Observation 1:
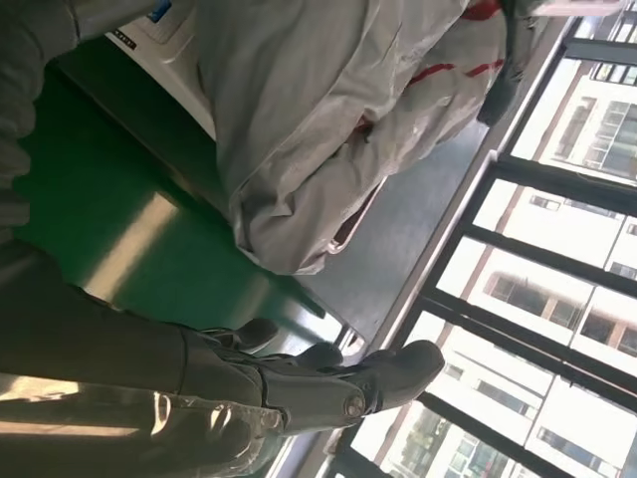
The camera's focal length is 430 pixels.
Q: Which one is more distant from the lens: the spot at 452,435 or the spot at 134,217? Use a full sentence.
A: Between the spot at 452,435 and the spot at 134,217, the greater distance from the camera belongs to the spot at 452,435.
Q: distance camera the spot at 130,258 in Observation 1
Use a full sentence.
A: The spot at 130,258 in Observation 1 appears at a camera distance of 34.3 cm.
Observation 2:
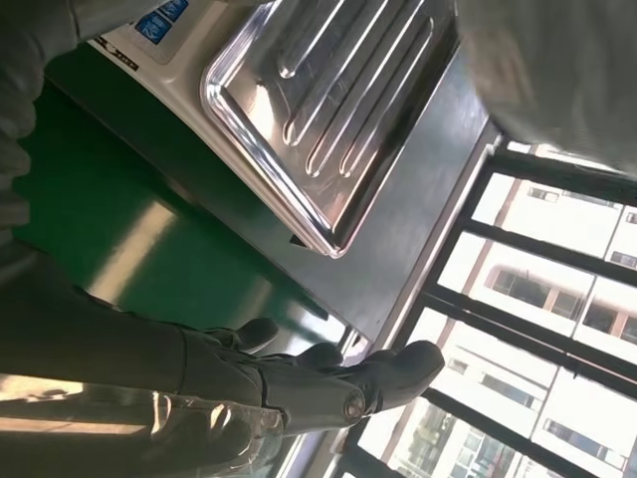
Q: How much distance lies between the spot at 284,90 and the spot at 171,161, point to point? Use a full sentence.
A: The vector from the spot at 284,90 to the spot at 171,161 has a length of 10.4 cm.
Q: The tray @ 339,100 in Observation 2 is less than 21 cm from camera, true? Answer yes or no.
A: No
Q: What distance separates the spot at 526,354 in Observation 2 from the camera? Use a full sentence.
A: From the look of it, the spot at 526,354 in Observation 2 is 264.9 cm from the camera.
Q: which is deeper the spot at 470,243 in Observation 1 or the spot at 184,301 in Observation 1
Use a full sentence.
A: When the spot at 470,243 in Observation 1 and the spot at 184,301 in Observation 1 are compared by camera distance, the farther is the spot at 470,243 in Observation 1.
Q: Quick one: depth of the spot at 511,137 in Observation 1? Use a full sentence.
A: The spot at 511,137 in Observation 1 has a depth from the camera of 309.8 cm.
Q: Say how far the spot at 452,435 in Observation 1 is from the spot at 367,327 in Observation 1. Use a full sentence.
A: The direct distance between the spot at 452,435 in Observation 1 and the spot at 367,327 in Observation 1 works out to 227.7 cm.
